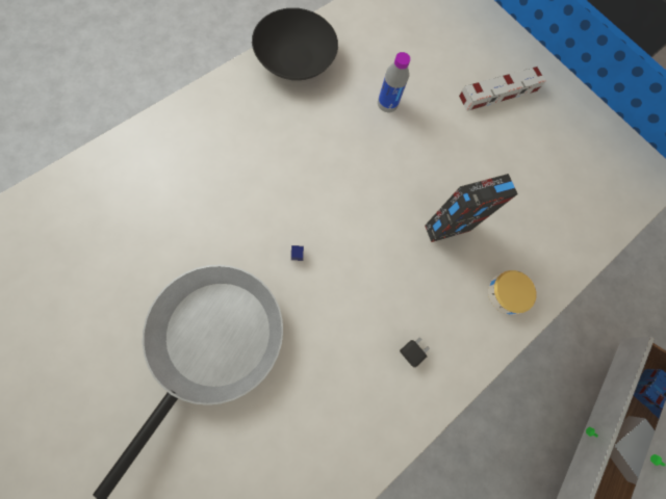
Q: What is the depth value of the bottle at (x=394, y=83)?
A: 0.806 meters
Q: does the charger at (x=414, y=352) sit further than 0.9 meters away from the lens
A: No
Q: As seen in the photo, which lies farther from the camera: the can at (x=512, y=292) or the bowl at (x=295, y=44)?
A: The bowl
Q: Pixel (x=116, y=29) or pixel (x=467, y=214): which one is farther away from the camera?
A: Pixel (x=116, y=29)
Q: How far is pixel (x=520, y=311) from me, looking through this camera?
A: 0.757 meters
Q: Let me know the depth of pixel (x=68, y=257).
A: 0.748 meters
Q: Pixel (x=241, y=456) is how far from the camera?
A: 0.679 meters
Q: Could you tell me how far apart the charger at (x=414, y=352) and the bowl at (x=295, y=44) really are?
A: 0.738 meters
